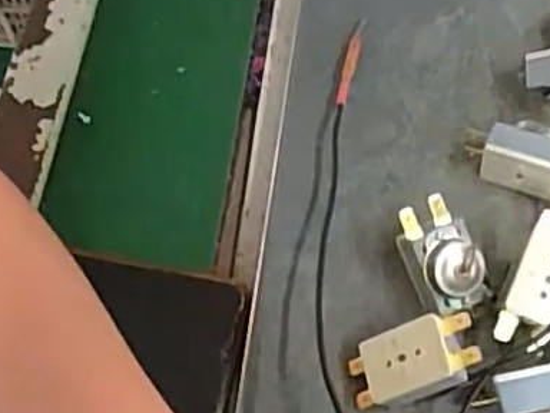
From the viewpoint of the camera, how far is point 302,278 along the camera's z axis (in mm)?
382

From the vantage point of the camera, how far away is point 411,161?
1.357 ft

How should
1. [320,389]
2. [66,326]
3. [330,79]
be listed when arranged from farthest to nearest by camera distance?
[330,79]
[320,389]
[66,326]

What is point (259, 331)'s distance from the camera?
1.228 ft

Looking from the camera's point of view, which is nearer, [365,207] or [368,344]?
[368,344]

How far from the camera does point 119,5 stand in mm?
490

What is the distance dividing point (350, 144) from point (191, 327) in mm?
122

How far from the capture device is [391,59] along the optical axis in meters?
0.439

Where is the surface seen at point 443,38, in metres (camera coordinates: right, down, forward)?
(0.092, -0.092, 0.446)

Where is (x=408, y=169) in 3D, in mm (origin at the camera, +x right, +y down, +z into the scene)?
(68, -18, 412)

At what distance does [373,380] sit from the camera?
0.346 metres

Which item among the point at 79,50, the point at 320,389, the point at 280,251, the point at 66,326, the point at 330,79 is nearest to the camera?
the point at 66,326

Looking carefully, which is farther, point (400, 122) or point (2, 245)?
point (400, 122)

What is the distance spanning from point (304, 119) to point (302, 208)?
53 millimetres

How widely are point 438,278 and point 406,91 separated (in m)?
0.120

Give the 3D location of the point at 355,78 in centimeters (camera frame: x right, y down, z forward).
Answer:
(4.3, -6.8, 43.3)

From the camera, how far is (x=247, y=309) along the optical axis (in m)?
0.393

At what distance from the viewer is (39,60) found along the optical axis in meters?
0.470

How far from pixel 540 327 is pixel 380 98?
147 millimetres

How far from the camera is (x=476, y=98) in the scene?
42.8 cm

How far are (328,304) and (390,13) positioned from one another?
0.564 feet

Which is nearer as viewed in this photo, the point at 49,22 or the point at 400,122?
the point at 400,122

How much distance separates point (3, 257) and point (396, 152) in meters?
0.205
